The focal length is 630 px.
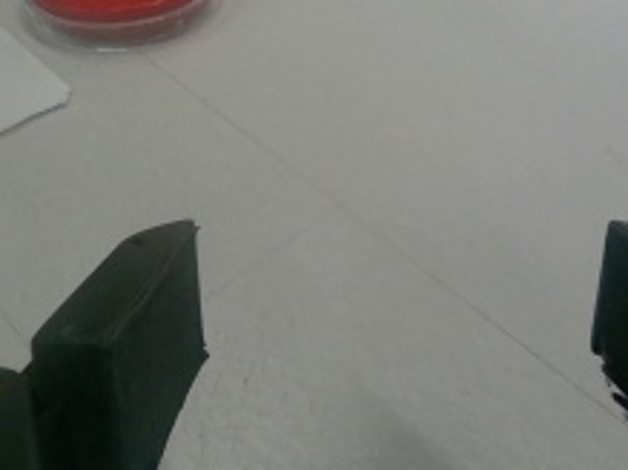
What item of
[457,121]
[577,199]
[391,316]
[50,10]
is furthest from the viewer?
[50,10]

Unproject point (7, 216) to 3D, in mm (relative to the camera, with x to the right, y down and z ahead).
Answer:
(-91, -6, 189)

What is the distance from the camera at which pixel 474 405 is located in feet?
0.49

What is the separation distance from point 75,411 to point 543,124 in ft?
0.63

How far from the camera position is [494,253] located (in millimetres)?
179

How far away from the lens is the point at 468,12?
0.26m

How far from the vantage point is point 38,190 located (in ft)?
0.64

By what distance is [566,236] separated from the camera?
183 millimetres

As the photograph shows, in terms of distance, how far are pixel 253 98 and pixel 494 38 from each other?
4.09 inches

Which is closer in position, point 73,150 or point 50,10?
point 73,150

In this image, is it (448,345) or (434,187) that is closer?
(448,345)

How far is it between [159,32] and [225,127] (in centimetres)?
6.2

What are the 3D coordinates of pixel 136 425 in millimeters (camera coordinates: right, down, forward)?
(-21, 22, 74)

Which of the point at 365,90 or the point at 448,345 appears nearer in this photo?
the point at 448,345

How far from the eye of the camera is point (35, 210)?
0.19 meters

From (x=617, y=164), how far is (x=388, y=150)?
0.253 ft

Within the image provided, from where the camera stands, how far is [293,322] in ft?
0.54

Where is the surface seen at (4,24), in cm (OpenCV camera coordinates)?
(-12.6, -8.6, 25.8)

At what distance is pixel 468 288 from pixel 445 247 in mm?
15

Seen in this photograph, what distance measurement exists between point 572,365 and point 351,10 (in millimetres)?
178

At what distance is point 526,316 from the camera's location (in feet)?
0.54

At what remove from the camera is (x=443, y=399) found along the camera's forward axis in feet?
0.49

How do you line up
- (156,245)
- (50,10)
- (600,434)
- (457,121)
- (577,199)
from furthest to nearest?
(50,10), (457,121), (577,199), (600,434), (156,245)
